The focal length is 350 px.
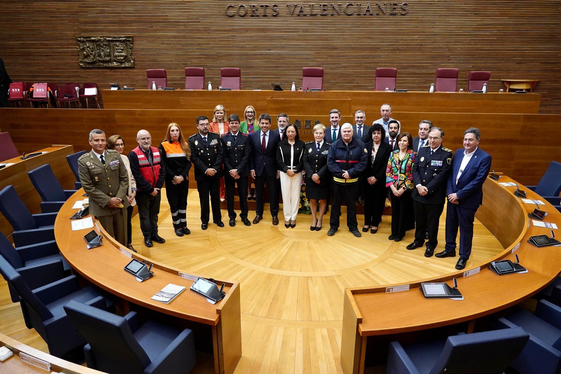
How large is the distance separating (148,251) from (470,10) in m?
9.10

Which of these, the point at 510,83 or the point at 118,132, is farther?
the point at 510,83

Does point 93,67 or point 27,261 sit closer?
point 27,261

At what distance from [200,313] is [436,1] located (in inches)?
367

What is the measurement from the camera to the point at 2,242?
10.0 feet

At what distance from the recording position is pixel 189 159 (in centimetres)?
464

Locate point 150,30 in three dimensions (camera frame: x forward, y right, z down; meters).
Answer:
(9.47, -3.54, -4.26)

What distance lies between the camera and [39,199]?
5.54 meters

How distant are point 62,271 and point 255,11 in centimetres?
806

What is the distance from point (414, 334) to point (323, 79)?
7.56 metres

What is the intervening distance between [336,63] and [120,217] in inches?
280

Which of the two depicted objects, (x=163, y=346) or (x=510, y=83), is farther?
(x=510, y=83)

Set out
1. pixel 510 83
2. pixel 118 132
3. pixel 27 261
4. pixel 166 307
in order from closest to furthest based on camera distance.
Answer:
pixel 166 307
pixel 27 261
pixel 118 132
pixel 510 83

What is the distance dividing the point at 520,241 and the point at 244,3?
332 inches

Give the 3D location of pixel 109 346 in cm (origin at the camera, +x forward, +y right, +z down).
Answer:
(203, -100, 94)

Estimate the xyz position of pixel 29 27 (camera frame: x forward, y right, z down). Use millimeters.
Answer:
(9883, -7159, -4530)

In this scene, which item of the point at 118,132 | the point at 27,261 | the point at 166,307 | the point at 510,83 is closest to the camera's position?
the point at 166,307

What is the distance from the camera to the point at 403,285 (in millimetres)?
2471

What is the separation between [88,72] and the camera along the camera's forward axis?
9.98 metres

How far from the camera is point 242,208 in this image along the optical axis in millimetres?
5199

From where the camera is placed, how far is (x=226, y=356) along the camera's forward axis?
94.7 inches

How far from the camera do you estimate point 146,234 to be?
14.9ft

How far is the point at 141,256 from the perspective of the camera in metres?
2.85
